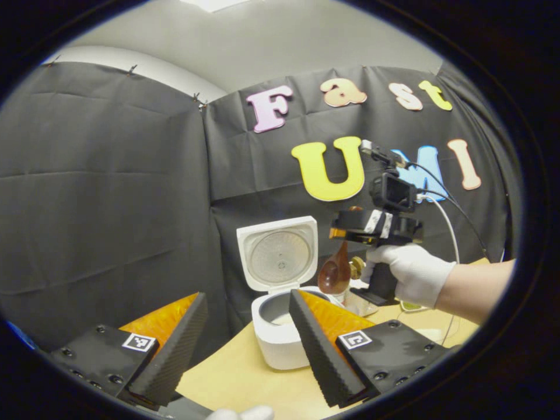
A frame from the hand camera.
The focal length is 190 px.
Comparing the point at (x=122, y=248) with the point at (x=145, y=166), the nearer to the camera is the point at (x=122, y=248).
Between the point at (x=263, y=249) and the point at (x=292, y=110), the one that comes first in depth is the point at (x=263, y=249).
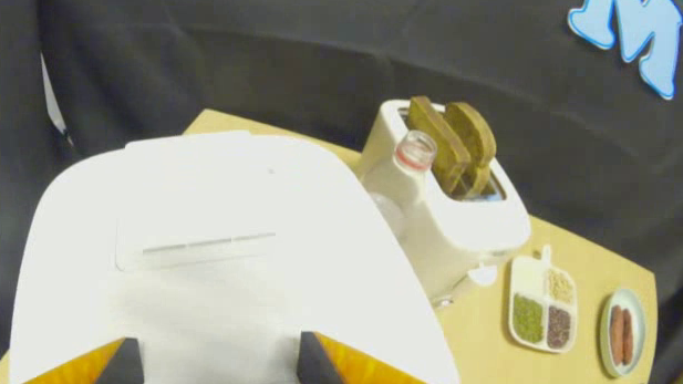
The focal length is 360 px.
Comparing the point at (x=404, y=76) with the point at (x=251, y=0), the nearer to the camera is the point at (x=251, y=0).
